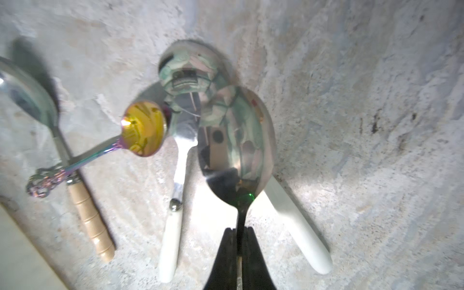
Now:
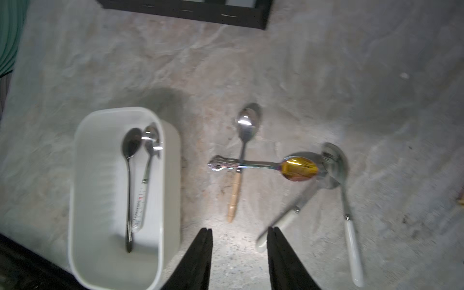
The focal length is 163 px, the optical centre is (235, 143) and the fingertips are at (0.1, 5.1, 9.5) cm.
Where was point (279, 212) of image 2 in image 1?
[166, 212]
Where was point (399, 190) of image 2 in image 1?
[347, 68]
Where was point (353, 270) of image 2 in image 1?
[305, 253]
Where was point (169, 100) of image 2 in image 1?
out of view
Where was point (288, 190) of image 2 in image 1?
[161, 172]
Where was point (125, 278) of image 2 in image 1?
out of view
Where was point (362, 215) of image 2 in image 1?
[295, 155]
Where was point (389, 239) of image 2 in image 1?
[356, 174]
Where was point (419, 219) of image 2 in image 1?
[406, 108]
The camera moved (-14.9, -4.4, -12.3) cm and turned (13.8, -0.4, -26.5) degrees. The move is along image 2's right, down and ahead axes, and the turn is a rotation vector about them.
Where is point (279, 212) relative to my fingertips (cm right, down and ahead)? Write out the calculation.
In image 1: (166, 212)
Lens distortion: small
Without the rotation = (166, 212) rotated by (-13.8, 0.4, 26.5) degrees = (124, 218)
Parallax in x = 124 - 279 = -155 px
Pixels from centre = 124 - 235 = -111 px
Depth = (focal length × move right - pixels from centre × move ahead) / parallax = (163 × (-14.9) - (-111) × (-12.3)) / (-155) = (-2428.7 - 1365.3) / (-155) = -3794 / (-155) = 24.5 cm
Right of the camera ≈ 6.6 cm
Down from the camera ≈ 9.7 cm
From the fingertips = (right, down, depth) - fingertips = (6.6, 9.7, 24.5) - (0.1, 5.1, 9.5) = (6.5, 4.6, 15.0) cm
Is that point where the fingertips would close? no
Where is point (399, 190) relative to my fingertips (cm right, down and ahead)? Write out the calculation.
In image 1: (347, 68)
Lens distortion: small
Without the rotation = (347, 68) rotated by (-13.8, 0.4, 26.5) degrees = (356, 164)
Parallax in x = 356 - 399 = -43 px
Pixels from centre = 356 - 235 = 121 px
Depth = (focal length × move right - pixels from centre × move ahead) / parallax = (163 × (-14.9) - 121 × (-12.3)) / (-43) = (-2428.7 - (-1488.3)) / (-43) = -940.4 / (-43) = 21.9 cm
Right of the camera ≈ 22.1 cm
Down from the camera ≈ 5.9 cm
From the fingertips = (right, down, depth) - fingertips = (22.1, 5.9, 21.9) - (0.1, 5.1, 9.5) = (22.0, 0.8, 12.4) cm
Is that point where the fingertips would close? no
